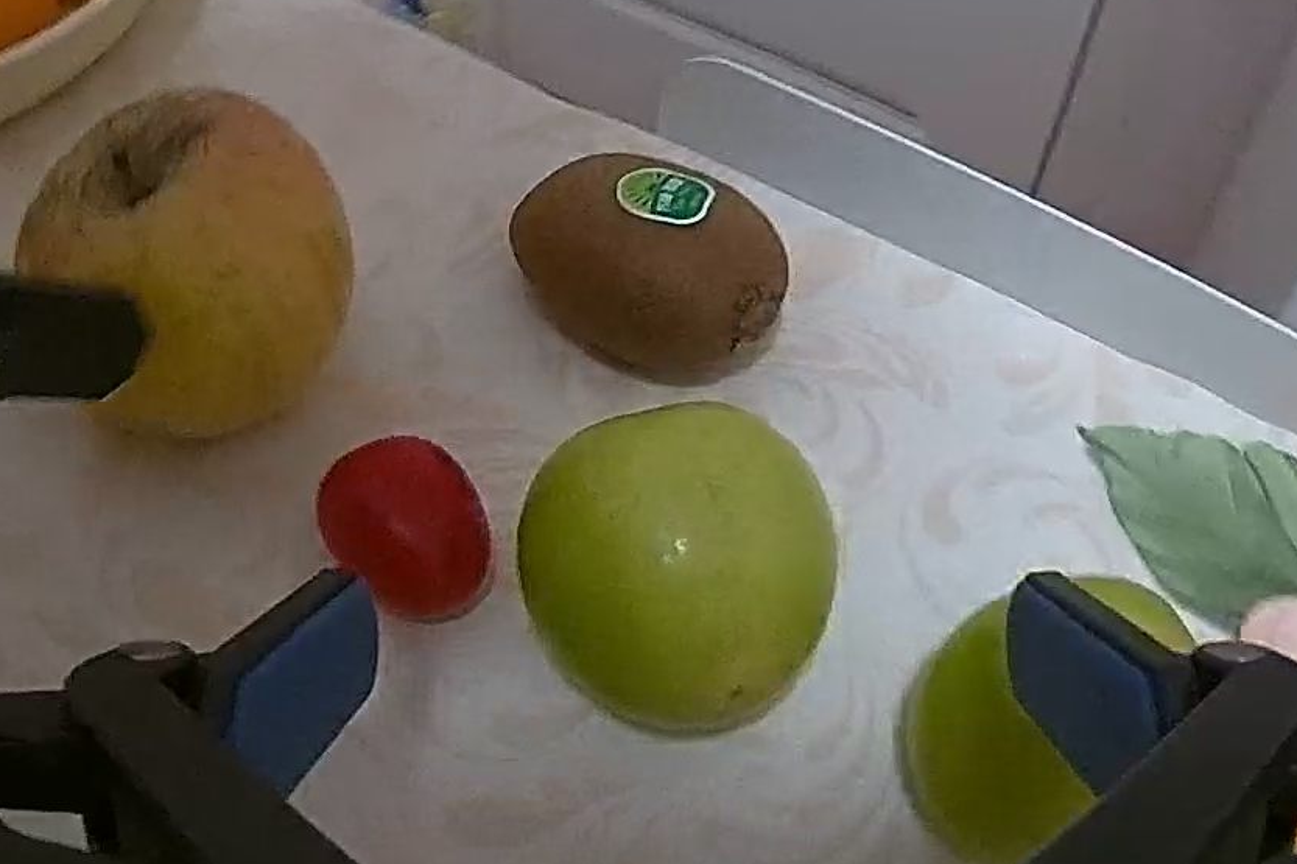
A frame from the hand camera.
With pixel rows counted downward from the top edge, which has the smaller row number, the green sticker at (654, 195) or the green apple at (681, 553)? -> the green sticker
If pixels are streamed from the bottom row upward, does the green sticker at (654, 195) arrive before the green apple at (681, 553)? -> no
